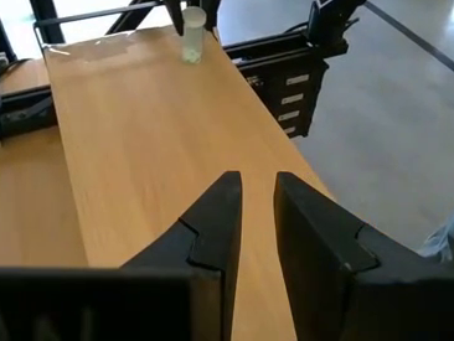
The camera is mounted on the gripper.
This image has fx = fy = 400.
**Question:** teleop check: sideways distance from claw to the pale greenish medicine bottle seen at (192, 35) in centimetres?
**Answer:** It comes to 4.4 centimeters left.

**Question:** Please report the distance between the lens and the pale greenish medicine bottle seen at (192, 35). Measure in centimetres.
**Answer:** 42.6 centimeters or so.

